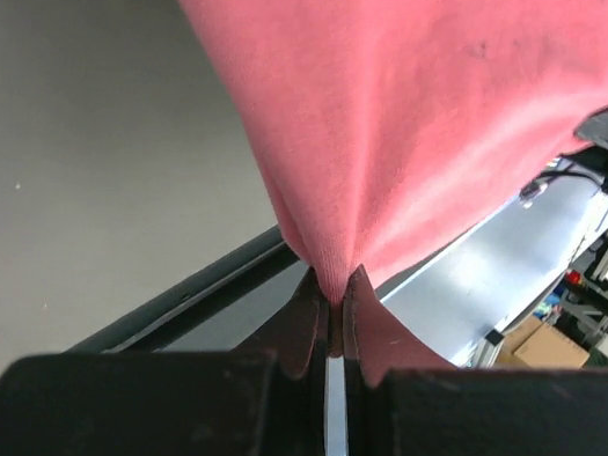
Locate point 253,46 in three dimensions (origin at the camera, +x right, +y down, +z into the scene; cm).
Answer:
(-1.3, -4.7, 11.6)

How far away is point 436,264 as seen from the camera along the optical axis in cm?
45.4

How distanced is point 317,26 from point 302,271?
201 mm

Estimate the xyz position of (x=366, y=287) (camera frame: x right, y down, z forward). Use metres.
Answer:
(0.016, 0.015, 0.118)

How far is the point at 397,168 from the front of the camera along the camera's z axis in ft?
0.482

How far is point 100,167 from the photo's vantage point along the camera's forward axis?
0.589ft

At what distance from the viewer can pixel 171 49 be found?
169 mm

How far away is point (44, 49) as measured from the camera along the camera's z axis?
14.5 centimetres

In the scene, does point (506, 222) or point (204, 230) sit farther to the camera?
point (506, 222)

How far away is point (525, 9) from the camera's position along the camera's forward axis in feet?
0.602

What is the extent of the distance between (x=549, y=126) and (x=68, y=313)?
248mm

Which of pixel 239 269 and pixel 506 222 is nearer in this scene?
pixel 239 269

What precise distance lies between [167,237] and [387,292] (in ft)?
0.779

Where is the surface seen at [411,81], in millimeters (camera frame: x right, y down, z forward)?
(37, -51, 154)

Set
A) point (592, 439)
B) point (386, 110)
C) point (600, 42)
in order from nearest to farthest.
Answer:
point (592, 439), point (386, 110), point (600, 42)

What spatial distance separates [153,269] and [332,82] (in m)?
0.144

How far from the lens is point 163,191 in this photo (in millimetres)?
205

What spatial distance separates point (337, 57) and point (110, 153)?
10.1 cm

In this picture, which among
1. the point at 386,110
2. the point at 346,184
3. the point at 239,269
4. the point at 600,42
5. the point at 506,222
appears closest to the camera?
the point at 346,184

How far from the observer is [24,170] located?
0.164 m

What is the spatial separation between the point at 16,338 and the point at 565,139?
0.969 feet

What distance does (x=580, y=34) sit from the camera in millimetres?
204

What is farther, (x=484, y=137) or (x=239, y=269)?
(x=239, y=269)
